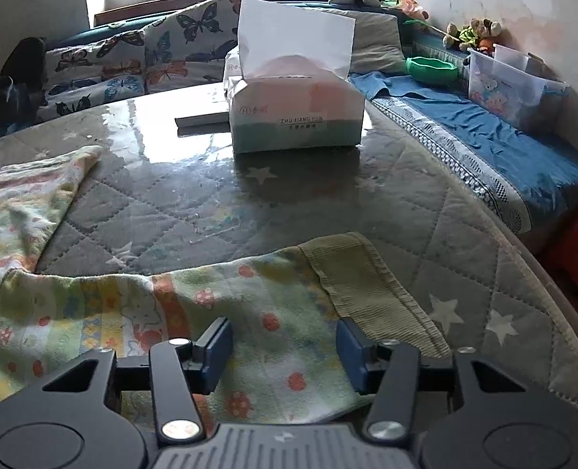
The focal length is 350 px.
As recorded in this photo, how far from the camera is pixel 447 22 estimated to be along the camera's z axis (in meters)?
1.702

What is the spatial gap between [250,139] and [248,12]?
0.408ft

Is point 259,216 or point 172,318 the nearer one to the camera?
point 172,318

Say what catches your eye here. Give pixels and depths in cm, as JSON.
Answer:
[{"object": "white tissue", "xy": [293, 39], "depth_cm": 30.4}, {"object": "plain green cuff", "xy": [369, 289], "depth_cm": 19.5}, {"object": "grey quilted cover", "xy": [199, 218], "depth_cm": 24.6}, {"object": "tissue box", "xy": [298, 115], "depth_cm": 29.5}]

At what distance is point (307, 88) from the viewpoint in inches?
11.47

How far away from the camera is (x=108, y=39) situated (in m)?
1.431

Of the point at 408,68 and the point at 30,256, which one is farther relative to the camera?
the point at 408,68

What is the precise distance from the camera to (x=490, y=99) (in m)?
1.273

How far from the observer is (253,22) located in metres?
0.284

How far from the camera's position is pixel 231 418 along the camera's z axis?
138 mm

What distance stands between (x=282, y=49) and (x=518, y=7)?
1.686m

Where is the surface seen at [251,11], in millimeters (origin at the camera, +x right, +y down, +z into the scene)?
(-34, -208, 277)

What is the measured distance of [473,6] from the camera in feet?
4.733

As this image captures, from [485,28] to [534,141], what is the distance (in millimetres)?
736

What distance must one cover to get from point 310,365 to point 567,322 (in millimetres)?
172

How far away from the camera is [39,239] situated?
0.223m

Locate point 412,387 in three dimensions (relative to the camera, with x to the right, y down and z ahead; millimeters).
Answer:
(27, 34, 69)

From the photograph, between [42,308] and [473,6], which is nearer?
[42,308]
